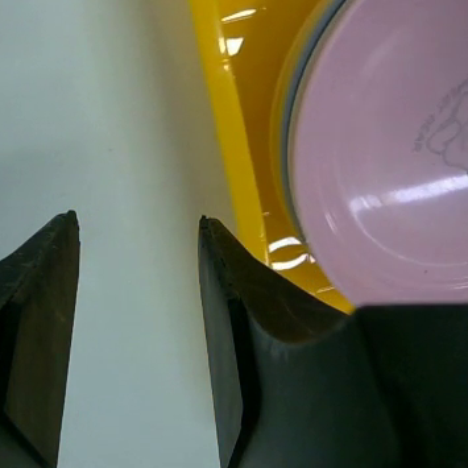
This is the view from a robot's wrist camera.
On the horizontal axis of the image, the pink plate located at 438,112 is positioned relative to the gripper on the right.
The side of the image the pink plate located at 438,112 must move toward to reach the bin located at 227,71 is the left.
